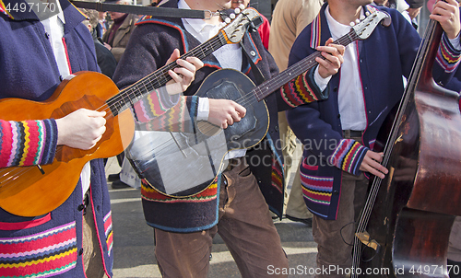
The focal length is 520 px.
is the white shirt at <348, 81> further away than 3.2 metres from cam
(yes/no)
No

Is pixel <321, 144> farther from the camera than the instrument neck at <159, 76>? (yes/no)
Yes

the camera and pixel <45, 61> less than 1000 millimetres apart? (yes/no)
No

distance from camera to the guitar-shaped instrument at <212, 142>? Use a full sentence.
The guitar-shaped instrument at <212, 142> has a depth from the camera of 161.3 centimetres.

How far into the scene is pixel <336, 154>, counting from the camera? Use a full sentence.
Looking through the camera, pixel <336, 154> is about 175.2 centimetres away.

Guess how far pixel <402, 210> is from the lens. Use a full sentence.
Along the camera's viewing axis, pixel <402, 210> is 149.8 centimetres out.

